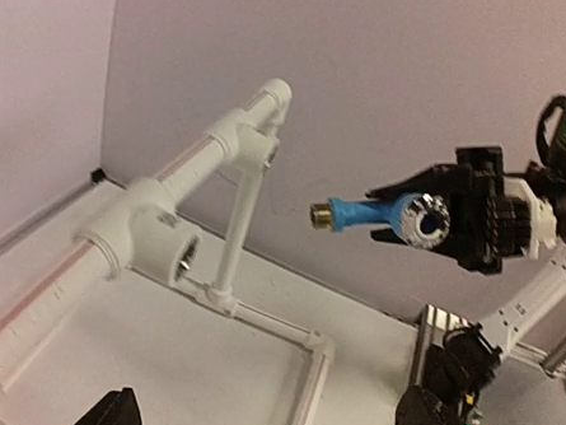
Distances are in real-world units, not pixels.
Estimate the distance that separates the spot at [401, 336] and the spot at [188, 317]. Round it. Say it as you would aloud.
Fifteen inches.
What's the depth to the spot at [188, 317]? Round it. Say it as you would aloud.
Twenty-six inches.
As seen in the photo, which lies farther from the camera: the spot at [102, 40] or the spot at [565, 252]?
The spot at [102, 40].
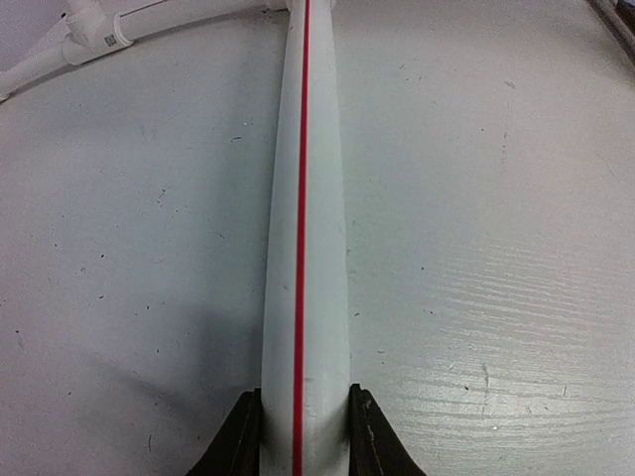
Estimate the distance that separates the spot at [525, 439] and the spot at [457, 139]. Round it. Say it as you would aloud.
Five inches.
What's the depth to the spot at [511, 86]? Round it. Say it as you would aloud.
Six inches.
As seen in the photo, which lies farther from the camera: the spot at [525, 439] or the spot at [519, 122]?
The spot at [519, 122].
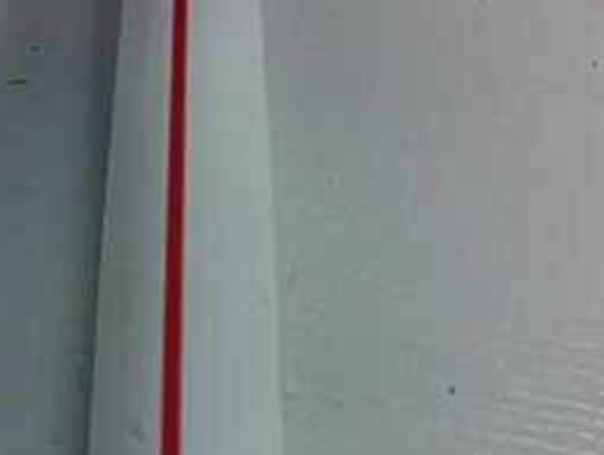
Estimate the distance that separates the spot at [591, 229] and the spot at [439, 61]. Round it. Say it as you would aloud.
Two inches.
What's the depth to the spot at [591, 229]? Round it. Say it as you would aloud.
Five inches.
As seen in the photo, which lies farther from the camera: the spot at [570, 150] or the spot at [369, 451]?
The spot at [570, 150].
